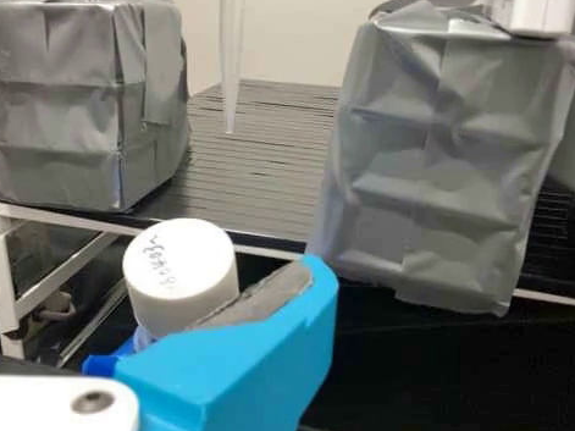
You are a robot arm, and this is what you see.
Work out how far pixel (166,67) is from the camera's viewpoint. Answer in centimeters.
32.5 centimeters
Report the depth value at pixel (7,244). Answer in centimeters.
33.9 centimeters
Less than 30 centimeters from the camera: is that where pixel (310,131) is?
no
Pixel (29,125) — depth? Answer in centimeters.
28.7 centimeters
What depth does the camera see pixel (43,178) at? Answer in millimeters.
298 millimeters
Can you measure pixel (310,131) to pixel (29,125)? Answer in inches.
11.0 inches
